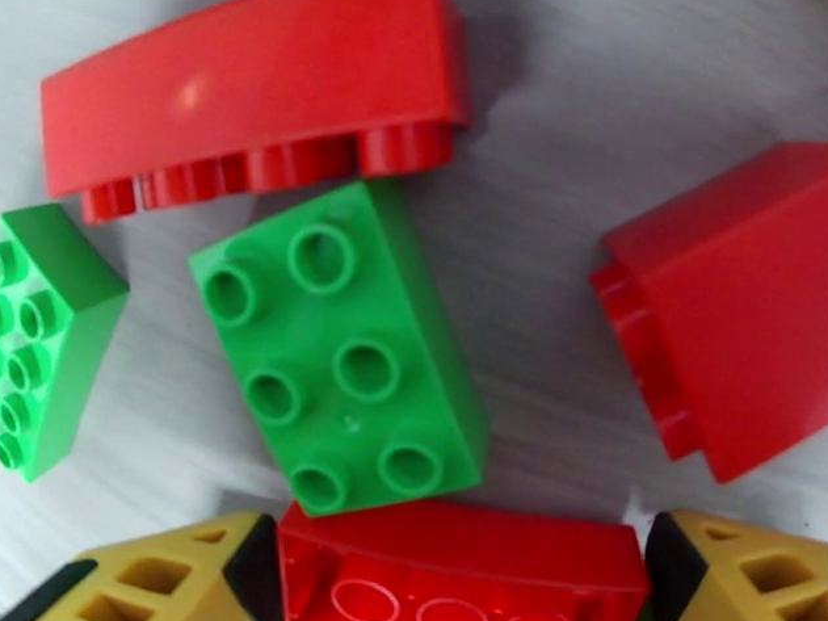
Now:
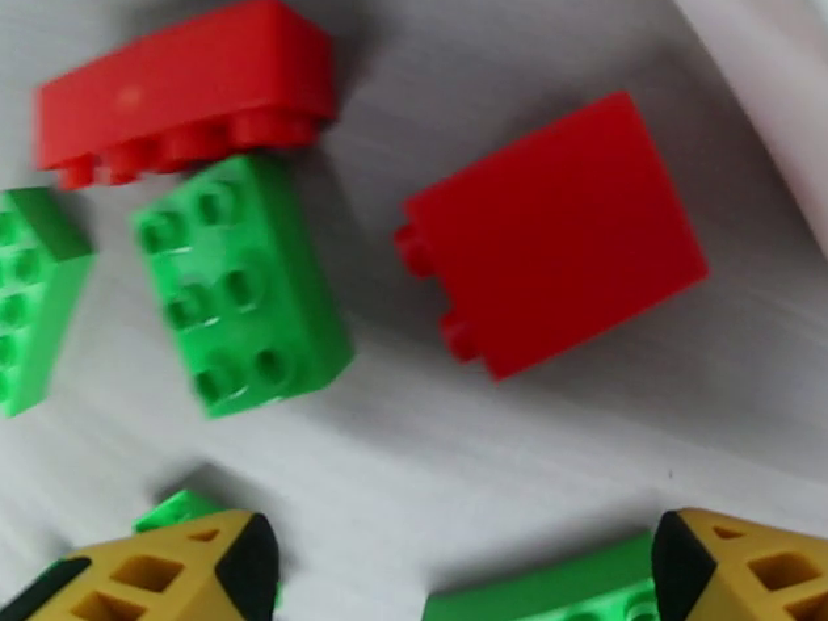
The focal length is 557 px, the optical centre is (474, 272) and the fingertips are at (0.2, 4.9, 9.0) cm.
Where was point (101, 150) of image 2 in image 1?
[147, 171]
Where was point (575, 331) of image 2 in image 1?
[814, 420]
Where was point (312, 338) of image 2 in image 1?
[464, 428]
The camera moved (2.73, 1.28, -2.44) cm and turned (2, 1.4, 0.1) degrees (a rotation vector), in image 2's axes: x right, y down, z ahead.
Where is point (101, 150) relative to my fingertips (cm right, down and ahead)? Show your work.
Same point in image 1: (147, 171)
Lens distortion: too large to triangulate
Depth by eye ≈ 8.6 cm
Right of the camera ≈ -7.3 cm
Down from the camera ≈ -2.4 cm
From the fingertips = (right, down, depth) − fingertips = (-7.3, -2.4, 8.6) − (0.2, 4.9, 9.0) = (-7.5, -7.3, -0.4) cm
Between the fingers? no
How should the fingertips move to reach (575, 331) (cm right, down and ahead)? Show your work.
Same point in image 1: (814, 420)
Lens distortion: too large to triangulate
Depth by eye ≈ 8.3 cm
Right of the camera = (x − centre x) × depth / focal length = (575 − 474) × 8.3 / 557 = 1.5 cm
Down from the camera = (y − centre y) × depth / focal length = (331 − 272) × 8.3 / 557 = 0.9 cm
From the fingertips = (right, down, depth) − fingertips = (1.5, 0.9, 8.3) − (0.2, 4.9, 9.0) = (1.3, -4.0, -0.7) cm
Between the fingers? no
